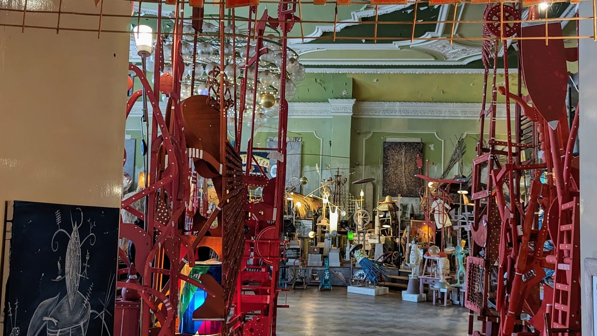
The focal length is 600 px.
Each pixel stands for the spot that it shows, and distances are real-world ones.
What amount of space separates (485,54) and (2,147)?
4.05 metres

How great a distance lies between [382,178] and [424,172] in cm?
127

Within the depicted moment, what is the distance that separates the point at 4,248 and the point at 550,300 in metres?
3.29

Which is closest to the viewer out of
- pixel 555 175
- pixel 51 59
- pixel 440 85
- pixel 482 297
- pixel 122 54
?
pixel 51 59

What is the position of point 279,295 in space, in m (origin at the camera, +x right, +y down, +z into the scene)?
(-0.45, 3.19, 14.94)

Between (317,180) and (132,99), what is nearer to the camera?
(132,99)

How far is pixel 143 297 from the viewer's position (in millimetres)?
3229

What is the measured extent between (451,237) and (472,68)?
4998mm

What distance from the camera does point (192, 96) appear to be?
3.66 metres

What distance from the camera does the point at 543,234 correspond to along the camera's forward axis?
3958 mm

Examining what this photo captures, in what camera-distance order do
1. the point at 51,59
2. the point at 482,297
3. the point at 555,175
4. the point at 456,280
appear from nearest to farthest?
1. the point at 51,59
2. the point at 555,175
3. the point at 482,297
4. the point at 456,280

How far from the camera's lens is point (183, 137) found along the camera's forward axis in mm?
3523

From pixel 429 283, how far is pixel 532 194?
10.7 meters

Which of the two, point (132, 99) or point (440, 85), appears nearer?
point (132, 99)

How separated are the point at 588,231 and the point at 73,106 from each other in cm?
231

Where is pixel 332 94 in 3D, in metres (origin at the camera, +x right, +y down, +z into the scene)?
(1.09, -2.27, 18.64)

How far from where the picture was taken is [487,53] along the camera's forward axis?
510 centimetres

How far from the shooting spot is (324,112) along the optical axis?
61.8ft

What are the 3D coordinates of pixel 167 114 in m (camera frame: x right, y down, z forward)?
(-0.76, -0.31, 3.57)

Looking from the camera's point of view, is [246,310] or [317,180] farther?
[317,180]

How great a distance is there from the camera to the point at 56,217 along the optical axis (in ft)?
7.70

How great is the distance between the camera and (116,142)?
2867mm

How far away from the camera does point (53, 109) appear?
2.38m
